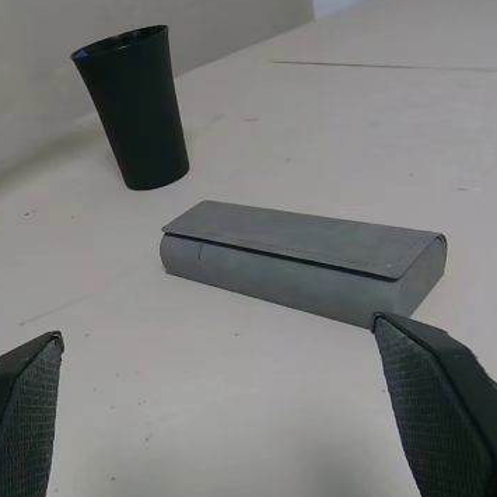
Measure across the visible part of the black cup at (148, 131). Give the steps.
Real size ≈ 11.8 cm
Opposite edges: (117, 36), (166, 184)
Apparent size = √((166 - 117)² + (184 - 36)²) = 156 px
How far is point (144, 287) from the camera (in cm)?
32.2
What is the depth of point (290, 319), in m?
0.27
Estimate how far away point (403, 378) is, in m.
0.11
